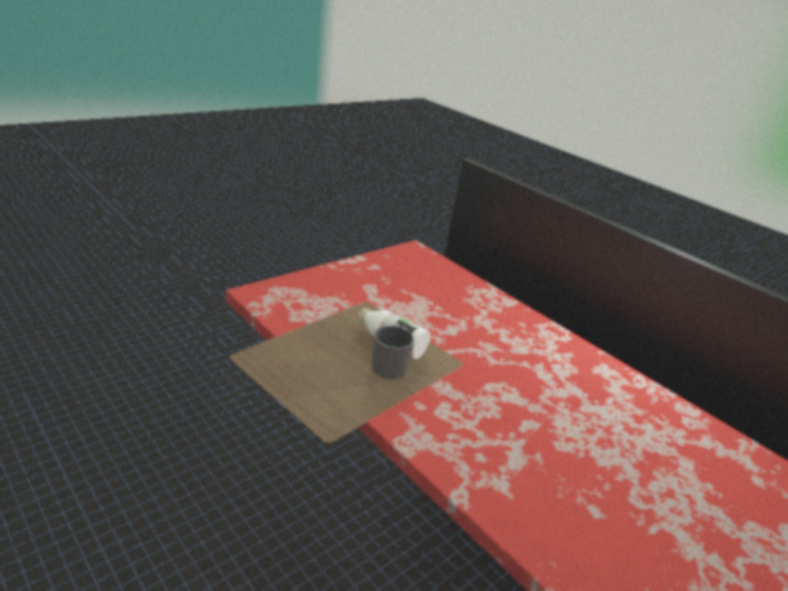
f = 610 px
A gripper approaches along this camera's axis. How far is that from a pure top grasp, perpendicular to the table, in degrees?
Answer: roughly 60 deg
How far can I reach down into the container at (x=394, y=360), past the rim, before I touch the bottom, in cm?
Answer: roughly 6.9 cm
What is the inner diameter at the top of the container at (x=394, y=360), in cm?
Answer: roughly 6.7 cm
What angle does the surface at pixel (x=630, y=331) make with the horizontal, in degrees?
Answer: roughly 90 deg
